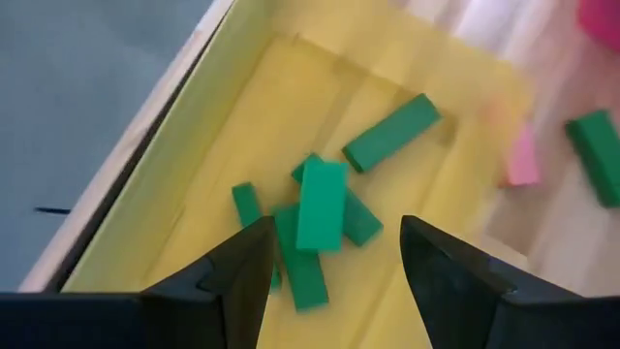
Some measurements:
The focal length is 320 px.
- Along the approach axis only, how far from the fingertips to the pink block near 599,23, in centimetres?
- 18.9 centimetres.
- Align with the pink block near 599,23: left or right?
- Right.
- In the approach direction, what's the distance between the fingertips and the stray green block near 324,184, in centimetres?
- 9.9 centimetres.
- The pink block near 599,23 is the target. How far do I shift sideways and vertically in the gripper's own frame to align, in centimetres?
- 22.5 centimetres to the right, 8.7 centimetres up.
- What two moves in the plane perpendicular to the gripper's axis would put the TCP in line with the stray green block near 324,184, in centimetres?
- 0.3 centimetres to the left, 2.1 centimetres down.
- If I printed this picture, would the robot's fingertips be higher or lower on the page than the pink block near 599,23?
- Lower.
